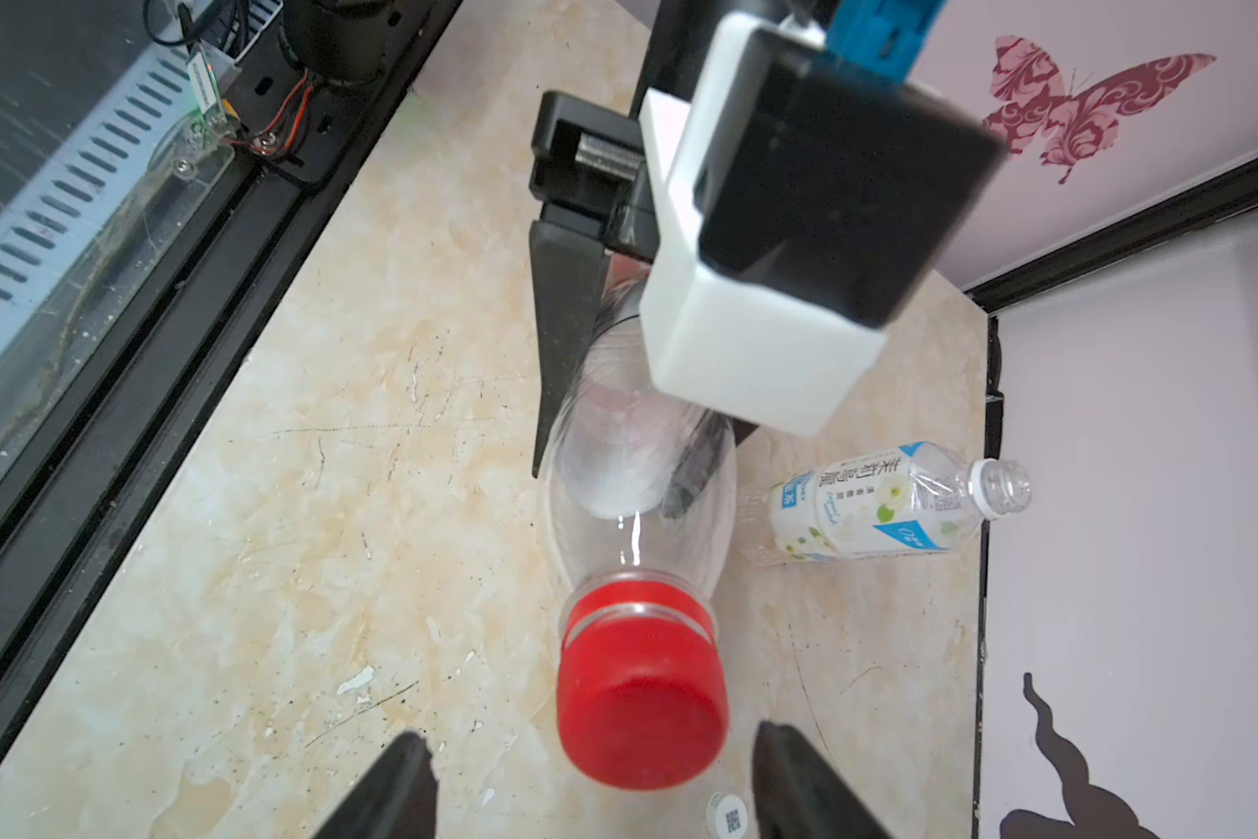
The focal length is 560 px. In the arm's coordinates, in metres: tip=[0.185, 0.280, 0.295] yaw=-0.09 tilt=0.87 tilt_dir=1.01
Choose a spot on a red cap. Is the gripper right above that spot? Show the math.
Red cap: pixel (641, 712)
Going straight down, the gripper lands at: (573, 748)
Offset right in the picture: about 0.009 m
Offset up in the picture: about 0.007 m
Picture right, in the arm's axes = (cos(yaw), sin(yaw)) = (cos(-0.09), sin(-0.09)) = (0.996, -0.090)
Picture up, in the arm's axes = (-sin(yaw), cos(yaw)) = (0.090, 0.996)
Move = offset right * picture right + offset up * picture up = 0.009 * (0.996, -0.090) + 0.007 * (0.090, 0.996) = (0.010, 0.006) m
New position = tip + move = (0.185, 0.280) + (0.010, 0.006) = (0.195, 0.286) m
Length of the move = sqrt(0.010^2 + 0.006^2) = 0.012 m
Lined up (within 0.02 m)? 0.012 < 0.02, so yes
